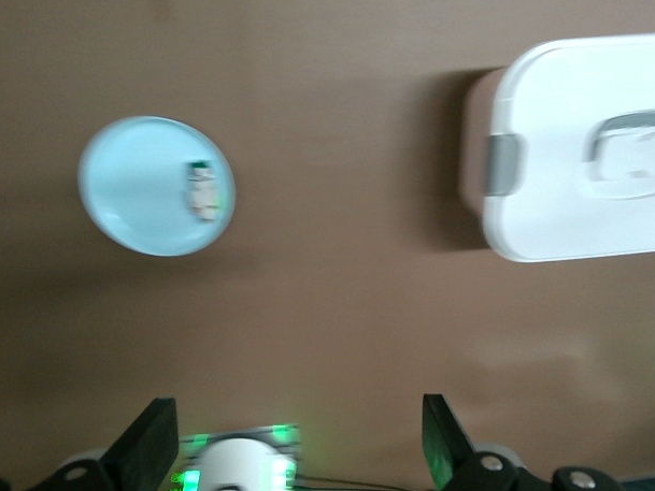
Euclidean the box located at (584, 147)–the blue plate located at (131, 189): 55 cm
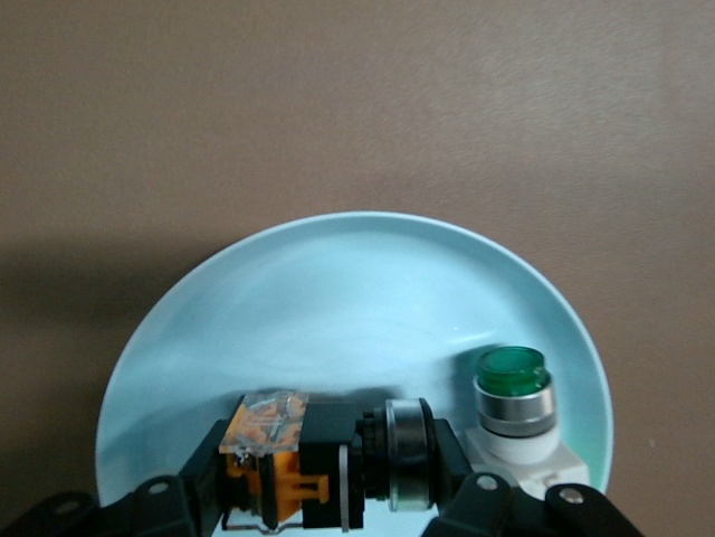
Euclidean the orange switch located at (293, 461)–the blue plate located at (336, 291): 6 cm
